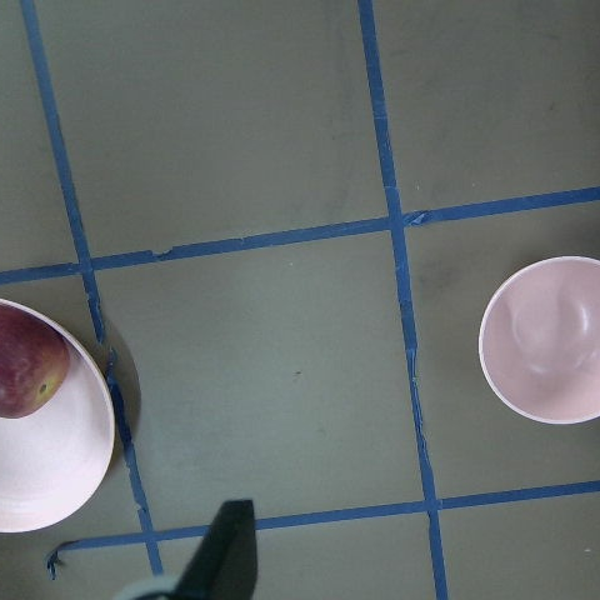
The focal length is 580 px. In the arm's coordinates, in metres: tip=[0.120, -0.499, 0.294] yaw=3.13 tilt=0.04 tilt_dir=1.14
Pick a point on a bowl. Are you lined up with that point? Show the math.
Bowl: at (566, 330)
Where the gripper would land: (409, 322)
Offset right in the picture ≈ 0.120 m
Offset up in the picture ≈ -0.008 m
Picture right, in the arm's axes = (cos(yaw), sin(yaw)) = (cos(3.13), sin(3.13)) = (-1.000, 0.012)
Picture up, in the arm's axes = (-sin(yaw), cos(yaw)) = (-0.012, -1.000)
Move = offset right · picture right + offset up · picture up = 0.120 · (-1.000, 0.012) + (-0.008) · (-0.012, -1.000) = (-0.120, 0.009) m
Target = tip + move = (0.120, -0.499) + (-0.120, 0.009) = (0.000, -0.490) m
Length of the move = √((-0.120)² + 0.009²) = 0.120 m
Lined up (within 0.02 m)? 0.120 ≥ 0.02, so no
